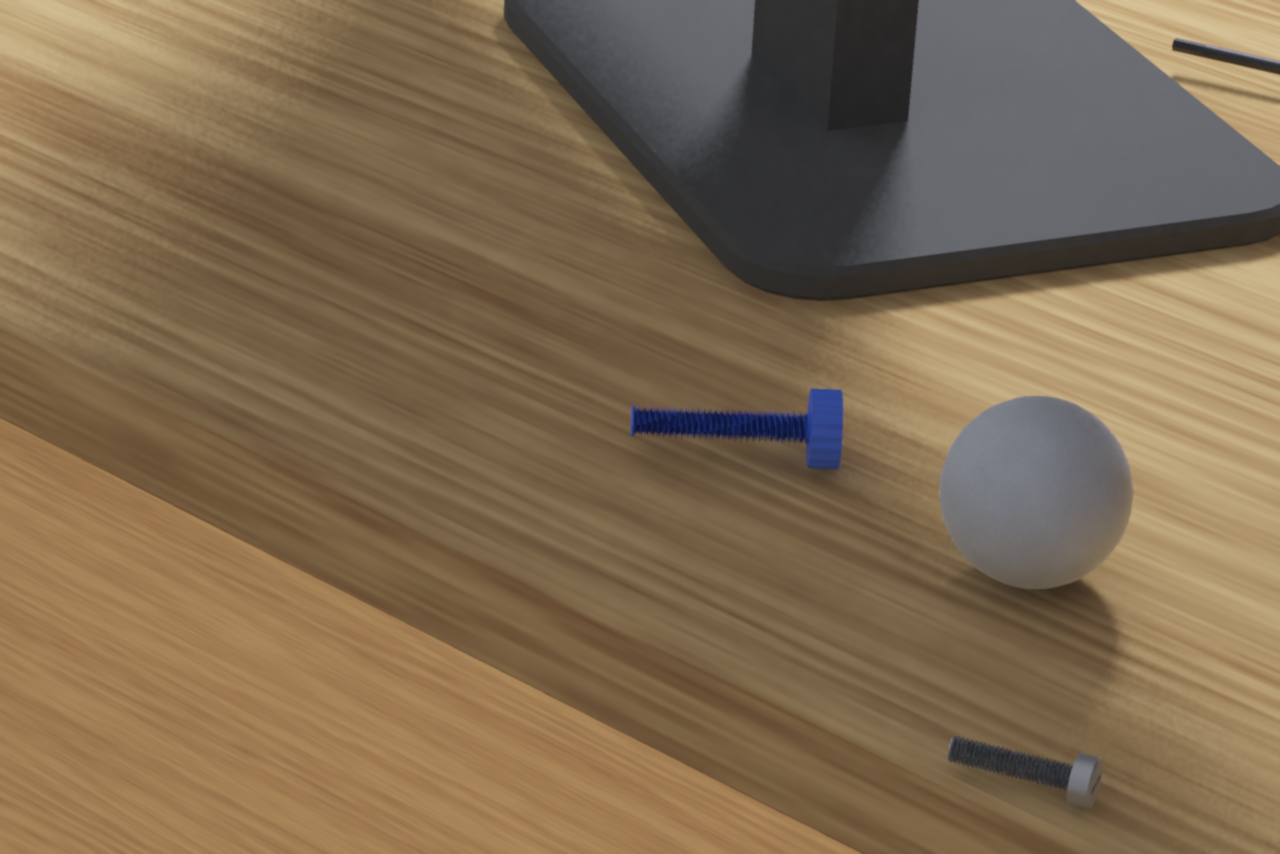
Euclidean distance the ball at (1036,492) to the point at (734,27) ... 32.3 centimeters
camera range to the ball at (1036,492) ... 86.3 centimeters
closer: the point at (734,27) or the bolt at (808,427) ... The bolt at (808,427)
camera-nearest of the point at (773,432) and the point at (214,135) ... The point at (773,432)
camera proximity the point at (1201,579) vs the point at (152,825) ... The point at (1201,579)
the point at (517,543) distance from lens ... 89.7 centimeters
